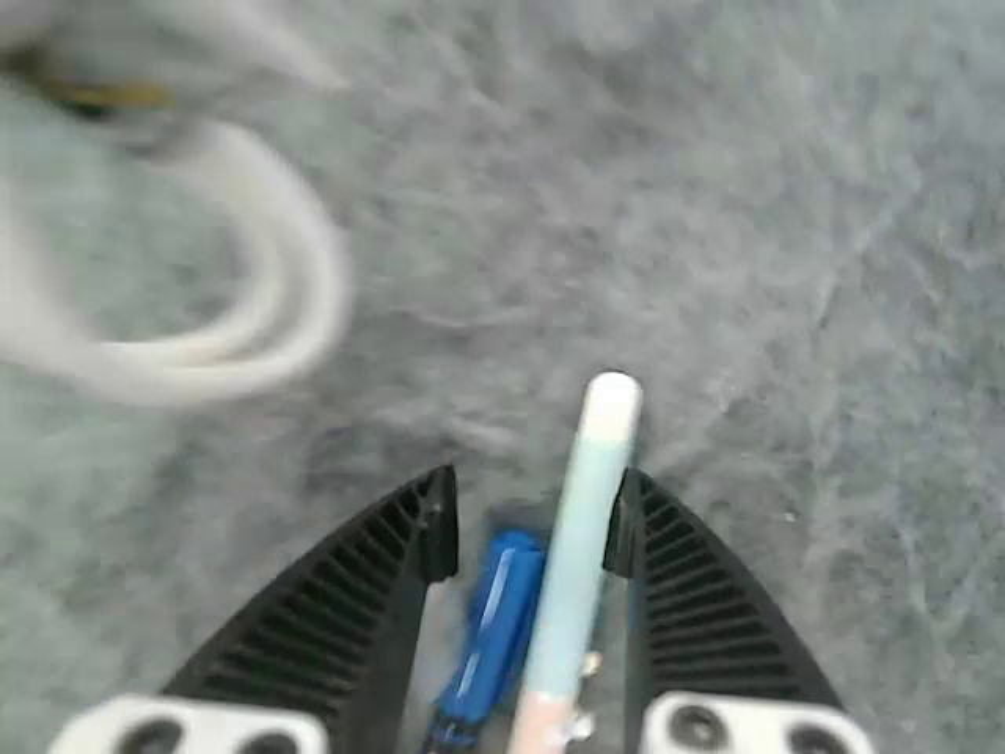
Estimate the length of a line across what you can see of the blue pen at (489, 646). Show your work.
Physical size ≈ 1.5 cm
Opposite edges: (463, 638), (523, 658)
Size in the image = √((523 − 463)² + (658 − 638)²) = 63 px
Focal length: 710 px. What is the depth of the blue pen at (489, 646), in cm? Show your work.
Distance from the camera = focal length × physical size ÷ size in the image = 710 × 1.5 ÷ 63 = 16.9 cm
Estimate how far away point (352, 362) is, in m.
0.172
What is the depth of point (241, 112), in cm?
17.9
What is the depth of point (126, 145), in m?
0.181
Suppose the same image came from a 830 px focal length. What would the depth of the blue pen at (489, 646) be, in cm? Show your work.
Distance from the camera = focal length × physical size ÷ size in the image = 830 × 1.5 ÷ 63 = 19.8 cm
